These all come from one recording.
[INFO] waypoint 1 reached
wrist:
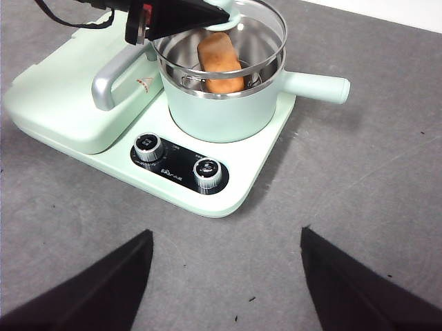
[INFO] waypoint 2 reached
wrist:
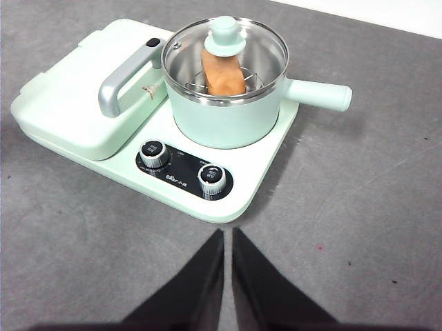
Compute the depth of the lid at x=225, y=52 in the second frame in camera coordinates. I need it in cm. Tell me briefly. Looks like 36.2 cm.
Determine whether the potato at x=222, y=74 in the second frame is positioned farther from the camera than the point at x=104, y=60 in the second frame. No.
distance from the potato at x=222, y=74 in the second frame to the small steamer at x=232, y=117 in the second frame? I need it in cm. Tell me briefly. Best guess: 6.0 cm.
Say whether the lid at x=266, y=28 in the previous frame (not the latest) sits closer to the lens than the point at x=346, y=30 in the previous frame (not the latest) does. Yes.
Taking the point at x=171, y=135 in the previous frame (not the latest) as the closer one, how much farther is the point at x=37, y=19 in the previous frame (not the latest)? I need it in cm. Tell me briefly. It's 25.1 cm deeper.
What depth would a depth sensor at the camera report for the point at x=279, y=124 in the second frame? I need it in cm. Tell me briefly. Somewhere near 43.6 cm.
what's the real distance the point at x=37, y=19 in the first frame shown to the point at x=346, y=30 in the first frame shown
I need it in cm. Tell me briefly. 65.0 cm
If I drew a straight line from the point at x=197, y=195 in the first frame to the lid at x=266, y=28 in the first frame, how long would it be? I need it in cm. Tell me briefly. I'd say 22.5 cm.
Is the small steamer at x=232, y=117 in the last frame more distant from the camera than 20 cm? Yes.
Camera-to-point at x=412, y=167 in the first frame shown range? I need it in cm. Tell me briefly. Roughly 45.0 cm.
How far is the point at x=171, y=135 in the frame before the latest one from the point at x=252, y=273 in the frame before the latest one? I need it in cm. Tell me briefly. I'd say 20.3 cm.
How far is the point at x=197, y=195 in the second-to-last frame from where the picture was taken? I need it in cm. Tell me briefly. Somewhere near 36.5 cm.
